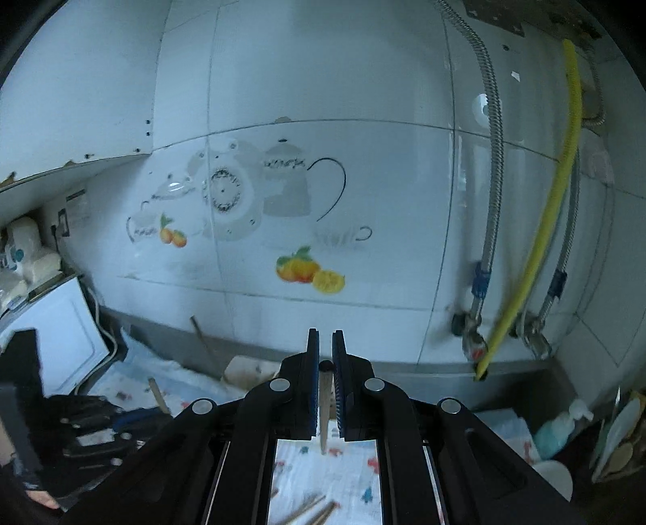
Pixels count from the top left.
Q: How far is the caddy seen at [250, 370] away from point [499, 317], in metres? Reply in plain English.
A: The straight-line distance between the caddy seen at [250, 370] and point [499, 317] is 0.405 m.
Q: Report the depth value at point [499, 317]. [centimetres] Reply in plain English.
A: In camera coordinates, point [499, 317] has a depth of 31.9 cm.
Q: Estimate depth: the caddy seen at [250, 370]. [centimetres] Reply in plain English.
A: From the lens, the caddy seen at [250, 370] is about 36.1 cm away.
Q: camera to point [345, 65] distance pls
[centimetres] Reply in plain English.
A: From the lens, point [345, 65] is about 22.5 cm away.
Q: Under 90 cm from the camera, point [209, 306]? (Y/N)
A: Y
